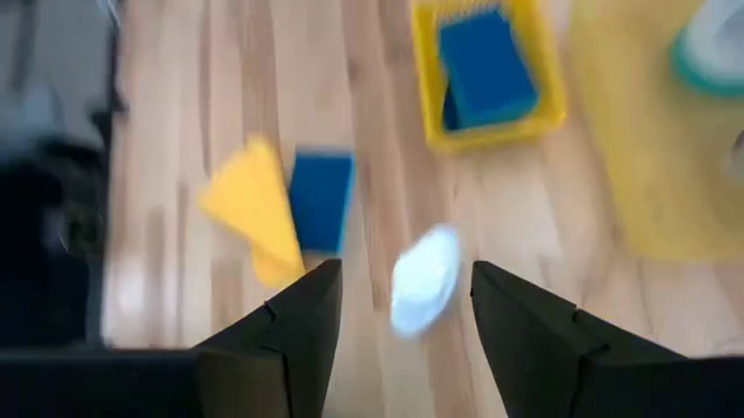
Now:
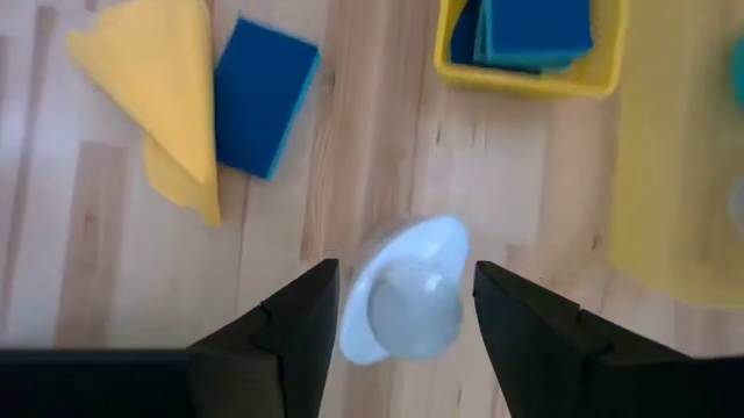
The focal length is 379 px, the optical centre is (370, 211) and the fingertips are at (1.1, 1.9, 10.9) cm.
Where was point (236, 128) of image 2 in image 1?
[309, 223]
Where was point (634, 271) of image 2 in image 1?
[661, 253]
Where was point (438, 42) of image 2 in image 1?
[427, 122]
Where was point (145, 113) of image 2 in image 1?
[250, 229]
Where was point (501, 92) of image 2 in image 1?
[495, 146]
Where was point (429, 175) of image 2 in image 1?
[456, 223]
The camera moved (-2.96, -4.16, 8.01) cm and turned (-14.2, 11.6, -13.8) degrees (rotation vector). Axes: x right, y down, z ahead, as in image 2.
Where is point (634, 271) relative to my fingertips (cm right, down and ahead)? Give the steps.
Same point in image 1: (661, 253)
Lens distortion: small
With the camera's turn undone = (661, 253) rotated by (14.2, -11.6, 13.8) degrees = (546, 211)
Parallax in x = 546 − 634 = -88 px
Pixels from centre = 546 − 370 = 176 px
Depth = (focal length × move right − pixels from centre × move ahead) / parallax = (379 × (-2.96) − 176 × 8.01) / (-88) = (-1121.84 − 1409.76) / (-88) = -2531.6 / (-88) = 28.8 cm
Right of the camera ≈ 20.3 cm
Down from the camera ≈ 4.6 cm
From the fingertips = (right, down, depth) − fingertips = (20.3, 4.6, 28.8) − (1.1, 1.9, 10.9) = (19.2, 2.7, 17.9) cm
Between the fingers? no
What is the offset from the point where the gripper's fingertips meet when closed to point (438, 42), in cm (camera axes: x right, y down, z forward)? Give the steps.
Same point in image 1: (427, 122)
Lens distortion: small
With the camera's turn undone = (427, 122) rotated by (14.2, -11.6, 13.8) degrees = (385, 26)
Parallax in x = 385 − 438 = -53 px
Pixels from centre = 385 − 370 = 15 px
Depth = (focal length × move right − pixels from centre × move ahead) / parallax = (379 × (-2.96) − 15 × 8.01) / (-53) = (-1121.84 − 120.15) / (-53) = -1241.99 / (-53) = 23.4 cm
Right of the camera = (x − centre x) × depth / focal length = (438 − 370) × 23.4 / 379 = 4.2 cm
Down from the camera = (y − centre y) × depth / focal length = (42 − 211) × 23.4 / 379 = -10.4 cm
From the fingertips = (right, down, depth) − fingertips = (4.2, -10.4, 23.4) − (1.1, 1.9, 10.9) = (3.1, -12.3, 12.5) cm
Between the fingers? no
